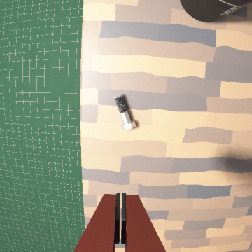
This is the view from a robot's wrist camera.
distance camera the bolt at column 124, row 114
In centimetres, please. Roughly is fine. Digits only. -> 21
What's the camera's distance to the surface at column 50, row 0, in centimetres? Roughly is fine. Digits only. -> 79
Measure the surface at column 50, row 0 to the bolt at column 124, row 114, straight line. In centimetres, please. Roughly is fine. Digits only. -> 85
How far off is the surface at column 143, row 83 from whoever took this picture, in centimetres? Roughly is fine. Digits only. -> 21
